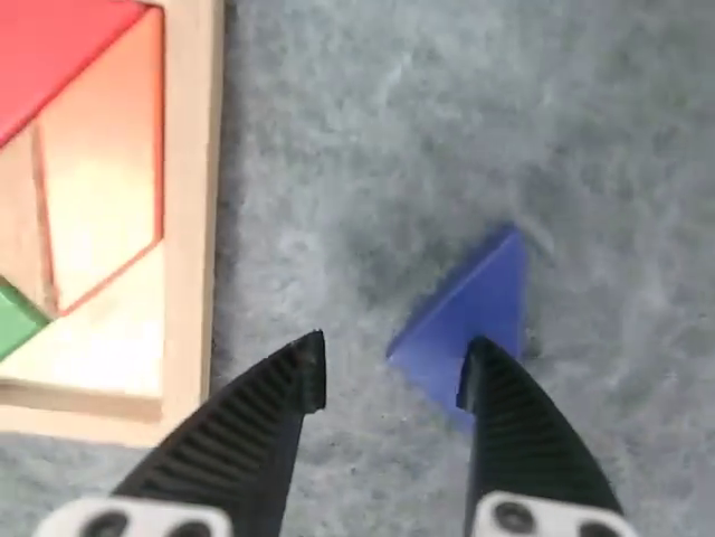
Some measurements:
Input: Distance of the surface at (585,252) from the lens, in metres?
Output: 0.127 m
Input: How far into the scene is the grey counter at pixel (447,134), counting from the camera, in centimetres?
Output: 11.6 cm
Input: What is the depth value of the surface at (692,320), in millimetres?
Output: 134 mm
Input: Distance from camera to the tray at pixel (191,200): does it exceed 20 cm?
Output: no
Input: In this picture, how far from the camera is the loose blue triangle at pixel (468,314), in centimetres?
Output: 12.9 cm
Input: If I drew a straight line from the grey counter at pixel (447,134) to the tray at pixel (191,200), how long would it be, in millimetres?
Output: 60 mm
